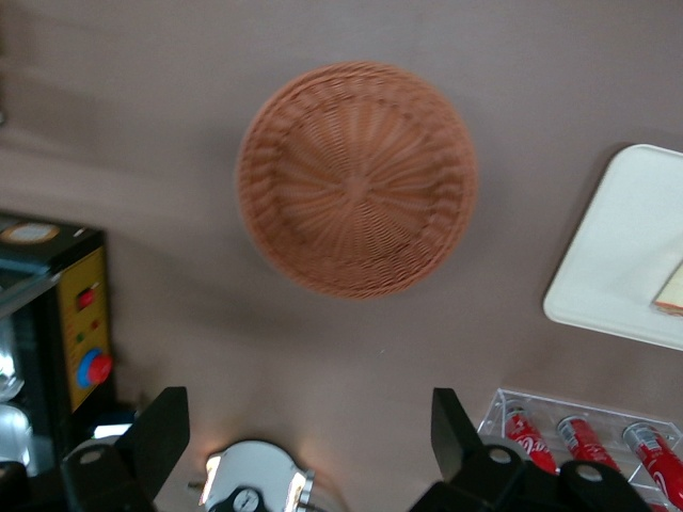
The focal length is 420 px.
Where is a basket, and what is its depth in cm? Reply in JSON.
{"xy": [356, 193], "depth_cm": 55.3}
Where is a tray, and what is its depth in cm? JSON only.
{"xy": [619, 257], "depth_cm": 57.6}
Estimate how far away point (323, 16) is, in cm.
48.3
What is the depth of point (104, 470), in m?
0.099
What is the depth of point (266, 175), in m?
0.539
